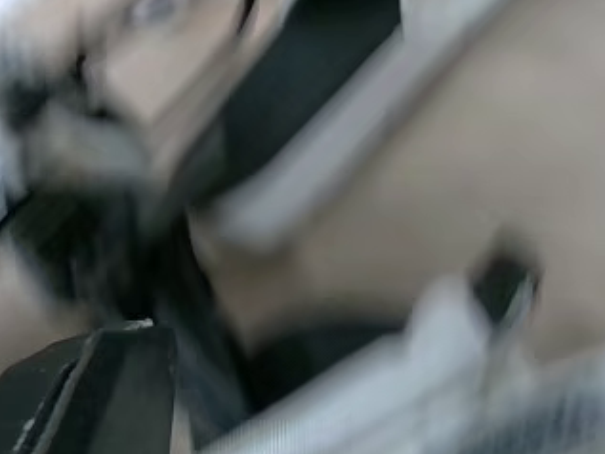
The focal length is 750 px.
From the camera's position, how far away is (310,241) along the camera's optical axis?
0.261 meters

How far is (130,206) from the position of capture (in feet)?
0.781

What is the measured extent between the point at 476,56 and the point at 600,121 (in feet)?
0.192

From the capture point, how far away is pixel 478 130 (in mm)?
246

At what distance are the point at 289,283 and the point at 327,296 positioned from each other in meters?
0.018

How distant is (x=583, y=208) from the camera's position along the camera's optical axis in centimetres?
20.3

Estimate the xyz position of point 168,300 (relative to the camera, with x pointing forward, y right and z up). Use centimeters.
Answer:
(22.8, -4.0, -2.2)

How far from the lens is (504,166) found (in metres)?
0.231

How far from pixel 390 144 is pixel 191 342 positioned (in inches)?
3.90

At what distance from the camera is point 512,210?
219 mm

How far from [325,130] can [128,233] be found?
0.079 m

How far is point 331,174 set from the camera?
271 mm

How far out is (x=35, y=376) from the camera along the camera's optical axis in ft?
0.253

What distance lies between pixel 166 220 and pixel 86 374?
0.548ft

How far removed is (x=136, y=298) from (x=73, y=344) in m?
0.154

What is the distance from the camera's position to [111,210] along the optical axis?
0.237 metres

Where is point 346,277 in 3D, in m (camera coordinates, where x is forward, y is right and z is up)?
(0.244, 0.014, -0.016)

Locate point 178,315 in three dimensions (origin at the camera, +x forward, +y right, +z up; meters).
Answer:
(0.223, -0.036, -0.026)
